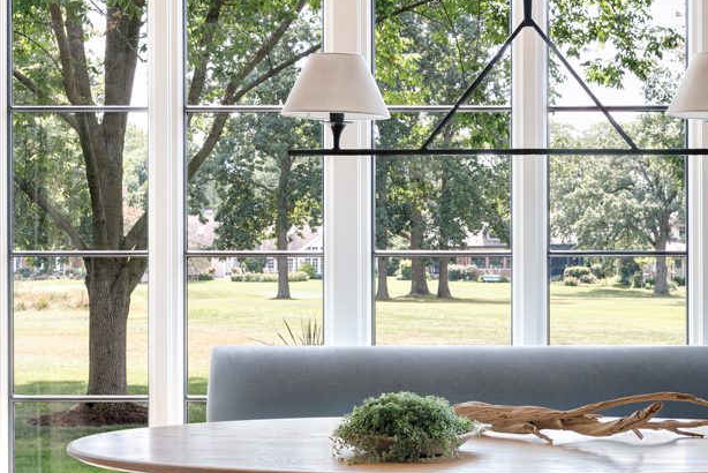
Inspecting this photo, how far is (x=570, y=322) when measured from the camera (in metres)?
4.34

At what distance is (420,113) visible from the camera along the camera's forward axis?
14.3 feet

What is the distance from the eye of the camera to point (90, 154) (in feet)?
15.0

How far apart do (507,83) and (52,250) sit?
5.57 feet

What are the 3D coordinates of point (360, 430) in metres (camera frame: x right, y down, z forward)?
(0.02, 0.41, 2.65)

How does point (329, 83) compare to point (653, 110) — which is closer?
point (329, 83)

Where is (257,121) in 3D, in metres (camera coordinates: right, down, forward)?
(-0.33, -0.40, 4.50)

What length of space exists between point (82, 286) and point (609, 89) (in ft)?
6.47

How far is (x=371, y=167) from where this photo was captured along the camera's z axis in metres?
4.43

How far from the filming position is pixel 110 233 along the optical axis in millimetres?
4552

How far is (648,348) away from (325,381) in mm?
1073

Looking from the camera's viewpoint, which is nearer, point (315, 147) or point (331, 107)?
point (331, 107)

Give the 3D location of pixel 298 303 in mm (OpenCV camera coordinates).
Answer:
(-191, 238, 4463)

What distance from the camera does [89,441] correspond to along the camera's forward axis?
2.91 m

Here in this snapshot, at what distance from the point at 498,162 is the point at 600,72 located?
0.48 meters

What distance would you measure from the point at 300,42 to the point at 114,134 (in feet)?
2.39

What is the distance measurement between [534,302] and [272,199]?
990mm

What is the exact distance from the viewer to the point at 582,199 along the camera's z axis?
437 centimetres

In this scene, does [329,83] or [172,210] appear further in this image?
[172,210]

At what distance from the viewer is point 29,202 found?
4578 mm

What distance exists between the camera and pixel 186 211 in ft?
14.8
